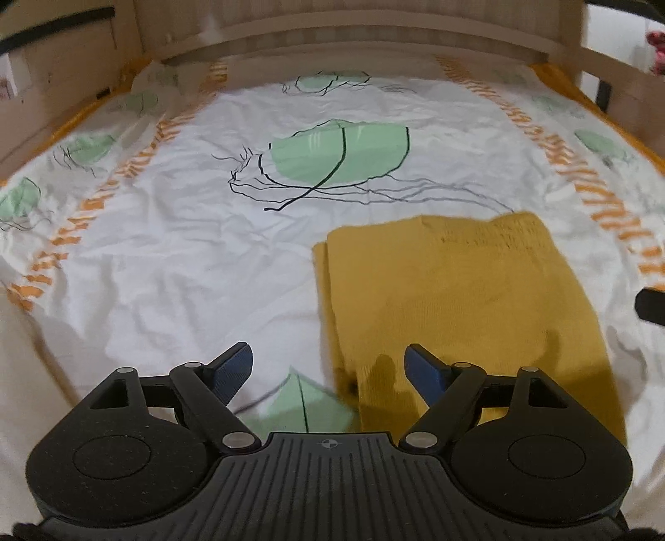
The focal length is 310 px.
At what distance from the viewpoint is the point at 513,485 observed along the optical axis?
0.04 m

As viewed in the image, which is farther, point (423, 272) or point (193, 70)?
point (193, 70)

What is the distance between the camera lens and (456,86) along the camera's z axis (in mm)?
659

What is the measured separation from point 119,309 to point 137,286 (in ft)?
0.11

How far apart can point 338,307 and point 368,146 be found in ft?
1.03

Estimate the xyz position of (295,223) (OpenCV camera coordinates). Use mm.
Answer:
(-34, -57, 314)

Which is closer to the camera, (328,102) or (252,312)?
(252,312)

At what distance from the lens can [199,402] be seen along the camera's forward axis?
0.07 metres

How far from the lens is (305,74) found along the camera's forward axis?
844 millimetres

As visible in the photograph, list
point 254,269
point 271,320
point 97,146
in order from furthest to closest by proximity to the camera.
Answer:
point 97,146
point 254,269
point 271,320

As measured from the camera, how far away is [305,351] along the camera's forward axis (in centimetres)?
21.1

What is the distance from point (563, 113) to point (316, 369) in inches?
35.08

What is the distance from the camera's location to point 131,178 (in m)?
0.47

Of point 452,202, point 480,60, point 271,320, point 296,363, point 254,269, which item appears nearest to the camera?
point 296,363

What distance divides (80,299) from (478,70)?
1202 millimetres

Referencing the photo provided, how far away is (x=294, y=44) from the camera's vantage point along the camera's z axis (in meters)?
0.97

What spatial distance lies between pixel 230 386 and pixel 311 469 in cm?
6.6

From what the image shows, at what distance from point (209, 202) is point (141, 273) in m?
0.13

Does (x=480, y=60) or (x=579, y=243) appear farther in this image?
(x=480, y=60)

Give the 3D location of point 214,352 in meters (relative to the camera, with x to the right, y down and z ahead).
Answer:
(-0.085, 0.055, 0.217)

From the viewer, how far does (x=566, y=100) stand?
0.64 metres

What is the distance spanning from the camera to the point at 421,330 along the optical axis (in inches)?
8.26

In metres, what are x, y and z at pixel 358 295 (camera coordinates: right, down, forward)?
(0.023, 0.012, 0.237)
